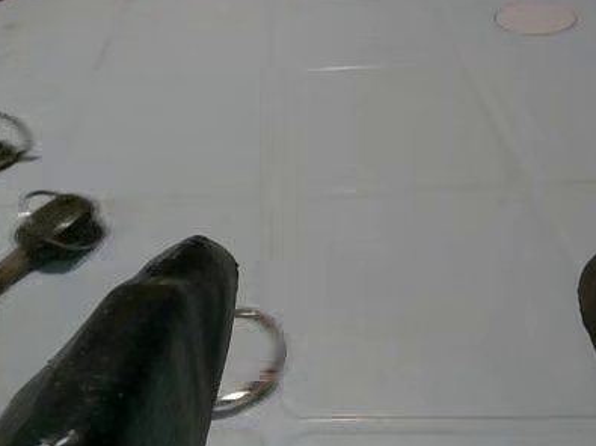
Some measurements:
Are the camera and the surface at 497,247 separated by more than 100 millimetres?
yes

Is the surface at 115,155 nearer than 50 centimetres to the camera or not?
yes

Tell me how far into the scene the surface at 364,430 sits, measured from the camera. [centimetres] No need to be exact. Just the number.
19

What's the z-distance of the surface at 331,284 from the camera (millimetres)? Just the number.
233

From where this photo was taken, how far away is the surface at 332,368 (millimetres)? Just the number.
205

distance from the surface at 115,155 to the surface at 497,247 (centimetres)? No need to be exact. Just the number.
20

